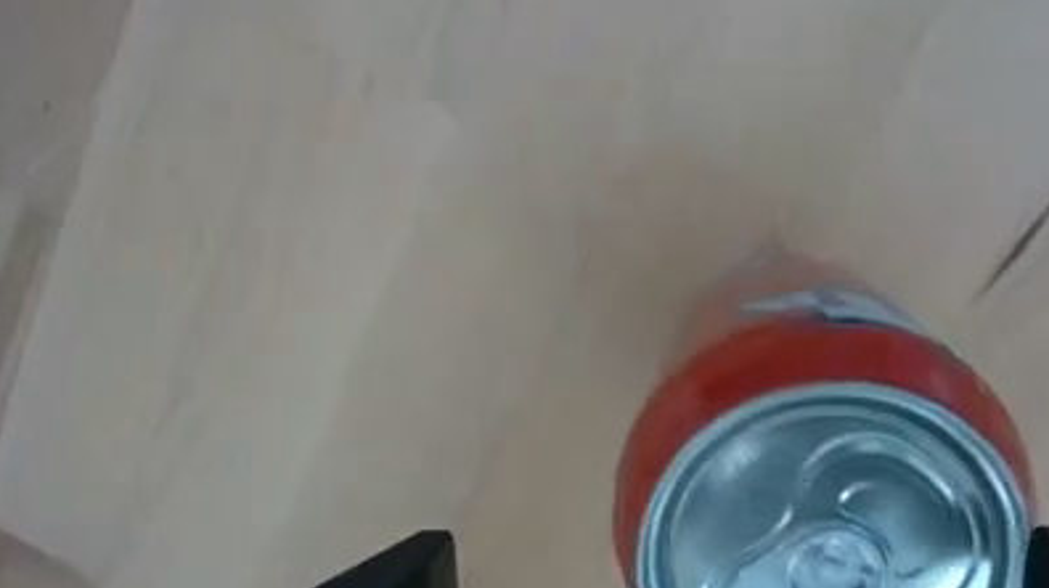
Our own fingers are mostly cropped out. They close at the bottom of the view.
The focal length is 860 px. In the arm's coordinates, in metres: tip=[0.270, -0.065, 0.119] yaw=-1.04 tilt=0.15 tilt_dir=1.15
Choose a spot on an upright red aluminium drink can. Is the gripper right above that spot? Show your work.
Upright red aluminium drink can: at (827, 552)
Going straight down, the gripper lands at: (720, 542)
Offset right in the picture ≈ 0.014 m
Offset up in the picture ≈ 0.000 m
Picture right, in the arm's axes = (cos(yaw), sin(yaw)) = (cos(-1.04), sin(-1.04)) = (0.506, -0.862)
Picture up, in the arm's axes = (-sin(yaw), cos(yaw)) = (0.862, 0.506)
Move = offset right × picture right + offset up × picture up = 0.014 × (0.506, -0.862) + 0.000 × (0.862, 0.506) = (0.007, -0.012) m
Goal = tip + move = (0.270, -0.065) + (0.007, -0.012) = (0.277, -0.077) m
Distance to move = √(0.007² + (-0.012)²) = 0.014 m
Lined up (within 0.02 m)? 0.014 < 0.02, so yes
